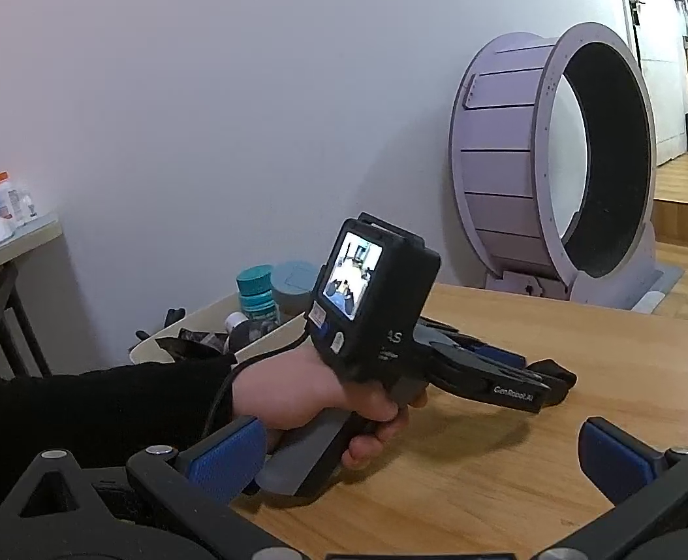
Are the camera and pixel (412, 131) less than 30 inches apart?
no
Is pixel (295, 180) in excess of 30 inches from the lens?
yes
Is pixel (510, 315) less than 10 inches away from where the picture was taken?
no
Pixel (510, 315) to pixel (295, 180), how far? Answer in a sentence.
The real-world distance between pixel (510, 315) and pixel (295, 180) is approximately 30.6 inches.
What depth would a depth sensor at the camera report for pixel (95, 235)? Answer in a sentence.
The camera depth at pixel (95, 235) is 36.3 inches.
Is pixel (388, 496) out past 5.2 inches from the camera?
yes
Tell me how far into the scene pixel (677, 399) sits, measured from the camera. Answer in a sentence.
Seen from the camera, pixel (677, 399) lies at a depth of 11.8 inches.
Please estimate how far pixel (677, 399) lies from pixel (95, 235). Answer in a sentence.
Pixel (677, 399) and pixel (95, 235) are 39.8 inches apart.
